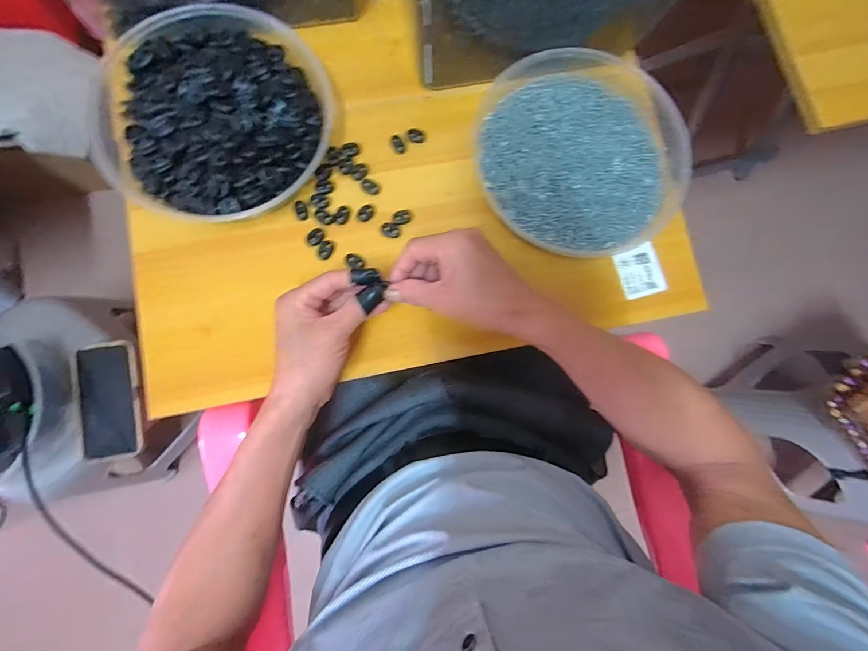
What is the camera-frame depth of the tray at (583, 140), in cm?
40.6
